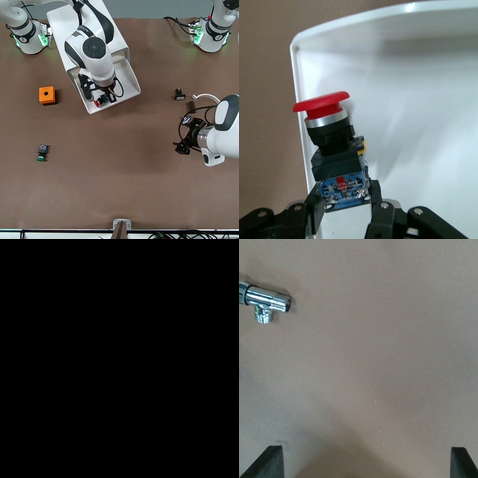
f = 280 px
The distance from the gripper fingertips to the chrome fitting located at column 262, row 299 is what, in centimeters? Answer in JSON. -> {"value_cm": 22.1}
